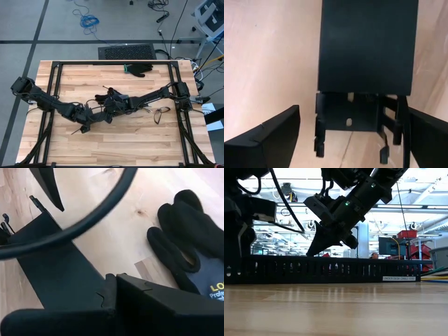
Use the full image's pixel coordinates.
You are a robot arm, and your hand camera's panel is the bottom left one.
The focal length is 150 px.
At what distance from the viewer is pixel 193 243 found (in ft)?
0.516

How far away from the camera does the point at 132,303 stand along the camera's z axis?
0.073 metres

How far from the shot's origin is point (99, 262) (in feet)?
0.573

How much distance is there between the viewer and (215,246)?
0.149 m

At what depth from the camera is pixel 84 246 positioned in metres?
0.186

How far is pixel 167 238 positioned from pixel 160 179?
99 mm

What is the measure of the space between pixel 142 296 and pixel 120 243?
0.395ft

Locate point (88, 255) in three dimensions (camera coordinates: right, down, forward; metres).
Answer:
(-0.028, 0.004, 0.180)

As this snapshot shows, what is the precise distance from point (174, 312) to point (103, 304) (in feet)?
0.097

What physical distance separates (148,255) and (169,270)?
26mm

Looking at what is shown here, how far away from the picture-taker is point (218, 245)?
14.8cm

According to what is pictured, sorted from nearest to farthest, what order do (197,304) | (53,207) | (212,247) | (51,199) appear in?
1. (197,304)
2. (212,247)
3. (51,199)
4. (53,207)

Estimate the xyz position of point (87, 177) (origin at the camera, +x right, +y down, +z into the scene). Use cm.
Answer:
(-3.9, -11.7, 23.6)

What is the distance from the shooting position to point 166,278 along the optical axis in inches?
6.27

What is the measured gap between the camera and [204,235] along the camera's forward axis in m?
0.151

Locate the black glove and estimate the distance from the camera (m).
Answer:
(198, 256), 0.153 m

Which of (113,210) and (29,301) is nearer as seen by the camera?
(29,301)
